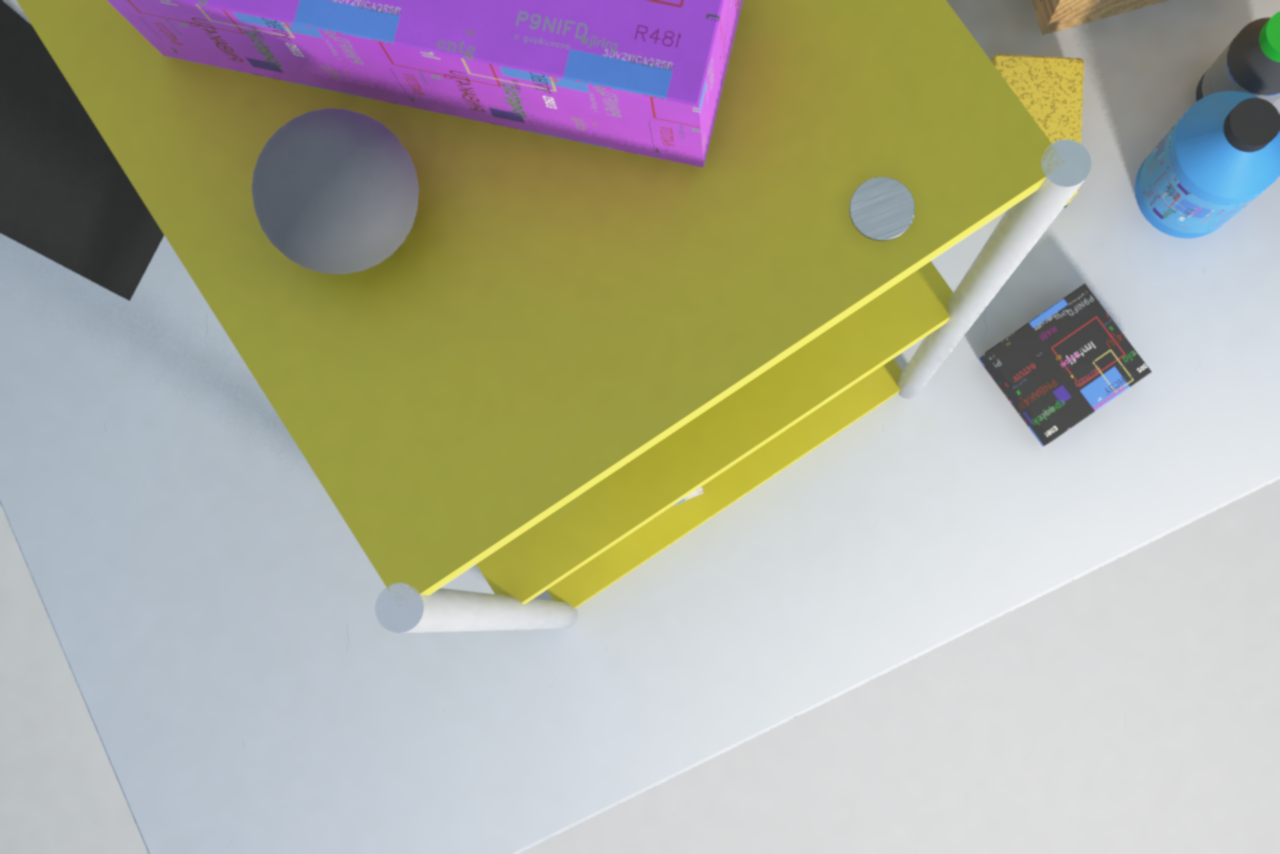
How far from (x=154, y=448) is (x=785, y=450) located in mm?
446

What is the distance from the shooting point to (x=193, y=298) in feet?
3.619

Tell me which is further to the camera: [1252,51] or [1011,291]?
[1011,291]

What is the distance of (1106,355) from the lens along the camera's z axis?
1026mm

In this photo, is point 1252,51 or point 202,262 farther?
point 1252,51

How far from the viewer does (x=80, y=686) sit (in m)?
1.073

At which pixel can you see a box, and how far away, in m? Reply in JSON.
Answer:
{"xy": [1064, 365], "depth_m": 1.027}

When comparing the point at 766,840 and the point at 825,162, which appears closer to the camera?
the point at 825,162

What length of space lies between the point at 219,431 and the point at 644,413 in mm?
621

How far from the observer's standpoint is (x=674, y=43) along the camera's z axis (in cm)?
49.1

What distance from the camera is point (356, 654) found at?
3.488 ft

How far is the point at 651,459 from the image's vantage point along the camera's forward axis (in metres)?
0.797

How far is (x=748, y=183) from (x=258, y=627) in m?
0.641

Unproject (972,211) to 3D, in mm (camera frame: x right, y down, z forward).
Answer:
(118, -77, 547)

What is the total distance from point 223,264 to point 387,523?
0.114 m

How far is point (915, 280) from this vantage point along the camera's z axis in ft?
2.624

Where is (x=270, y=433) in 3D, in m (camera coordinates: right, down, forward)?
(-0.261, 0.005, 1.087)

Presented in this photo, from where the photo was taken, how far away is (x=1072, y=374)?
102.6cm

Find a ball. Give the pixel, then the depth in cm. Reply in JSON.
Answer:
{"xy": [335, 191], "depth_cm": 50.6}
